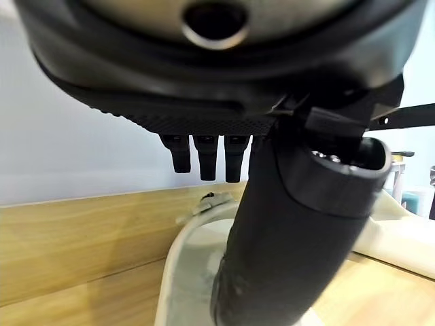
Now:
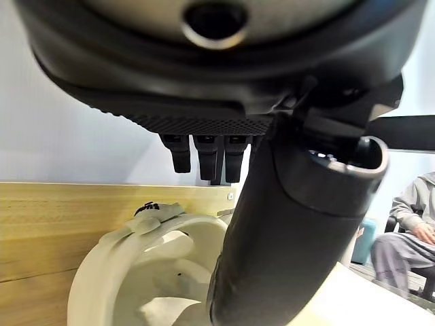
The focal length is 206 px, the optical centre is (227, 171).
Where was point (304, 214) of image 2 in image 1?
on the gripper
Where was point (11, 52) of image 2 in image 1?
hidden
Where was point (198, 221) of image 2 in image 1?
hidden
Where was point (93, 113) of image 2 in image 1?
hidden
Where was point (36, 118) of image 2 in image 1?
hidden
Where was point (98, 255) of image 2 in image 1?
hidden
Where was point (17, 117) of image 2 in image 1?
hidden
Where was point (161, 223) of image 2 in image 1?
hidden
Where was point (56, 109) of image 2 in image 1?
hidden
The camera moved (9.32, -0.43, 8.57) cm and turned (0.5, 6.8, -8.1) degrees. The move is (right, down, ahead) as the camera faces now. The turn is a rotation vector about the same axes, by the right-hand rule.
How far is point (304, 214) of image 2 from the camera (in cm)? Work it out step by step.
Match in image 1: it moves with the camera, so can't triangulate
Depth: about 5.6 cm
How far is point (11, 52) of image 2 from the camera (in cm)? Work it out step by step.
Match in image 1: hidden, so can't triangulate
Depth: about 16.7 cm
